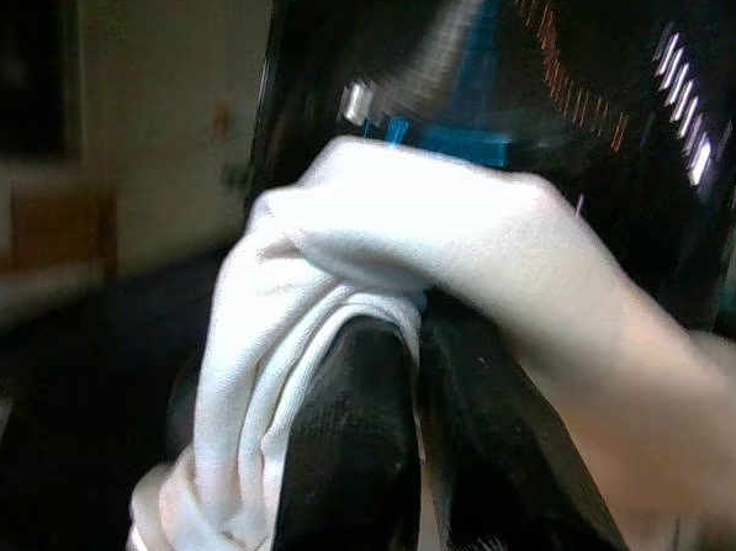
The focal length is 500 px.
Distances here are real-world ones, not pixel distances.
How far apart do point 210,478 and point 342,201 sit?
2.19 inches

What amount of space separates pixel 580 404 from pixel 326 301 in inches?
1.82

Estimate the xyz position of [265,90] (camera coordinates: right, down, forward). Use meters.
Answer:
(-0.111, -0.200, 0.538)

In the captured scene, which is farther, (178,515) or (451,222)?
(178,515)

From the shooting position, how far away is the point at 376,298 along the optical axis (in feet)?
0.263

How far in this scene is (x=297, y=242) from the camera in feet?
0.267

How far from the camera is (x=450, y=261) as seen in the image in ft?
0.246

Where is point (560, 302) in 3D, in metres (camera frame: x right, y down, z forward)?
(0.030, 0.004, 0.078)

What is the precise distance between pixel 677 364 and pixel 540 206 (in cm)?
3.7

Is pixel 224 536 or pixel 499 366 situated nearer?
pixel 499 366

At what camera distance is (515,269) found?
7.6 cm

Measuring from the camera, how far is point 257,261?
0.085 m

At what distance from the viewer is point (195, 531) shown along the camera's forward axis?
0.338 ft

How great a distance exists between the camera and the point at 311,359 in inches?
3.26

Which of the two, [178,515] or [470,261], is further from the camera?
[178,515]

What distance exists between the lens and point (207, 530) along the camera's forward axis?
10.1 centimetres

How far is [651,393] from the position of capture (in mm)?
86

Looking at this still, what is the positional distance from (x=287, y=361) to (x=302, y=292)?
0.012 metres

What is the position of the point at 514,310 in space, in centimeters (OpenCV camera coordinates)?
(2.3, 0.5, 7.7)

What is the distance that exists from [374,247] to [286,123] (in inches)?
18.92
